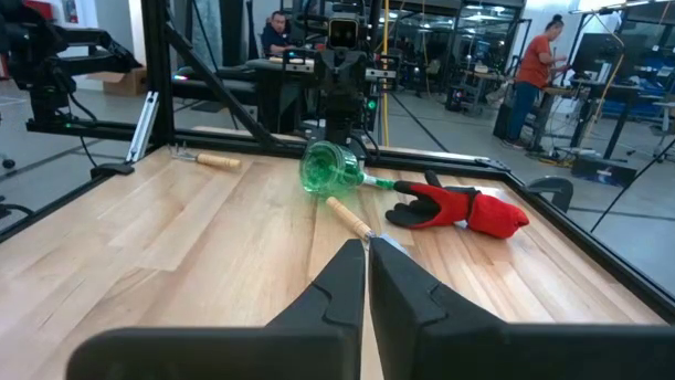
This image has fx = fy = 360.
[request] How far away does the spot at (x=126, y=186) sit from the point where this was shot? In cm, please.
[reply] 54.6 centimetres
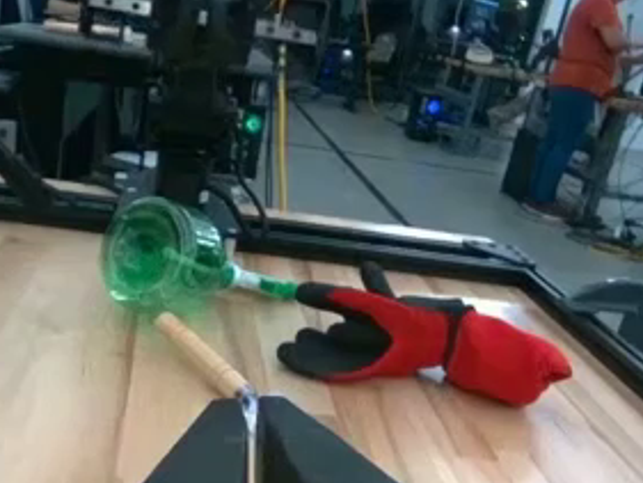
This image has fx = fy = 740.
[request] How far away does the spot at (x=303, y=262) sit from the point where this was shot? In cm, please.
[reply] 76.6 centimetres
